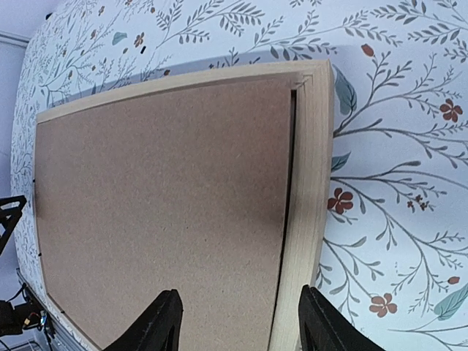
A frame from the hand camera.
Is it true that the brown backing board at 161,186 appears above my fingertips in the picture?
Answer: Yes.
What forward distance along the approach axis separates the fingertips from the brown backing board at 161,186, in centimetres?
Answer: 8.9 centimetres.
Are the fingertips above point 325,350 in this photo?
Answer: Yes.
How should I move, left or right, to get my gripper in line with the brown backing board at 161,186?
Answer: Left.
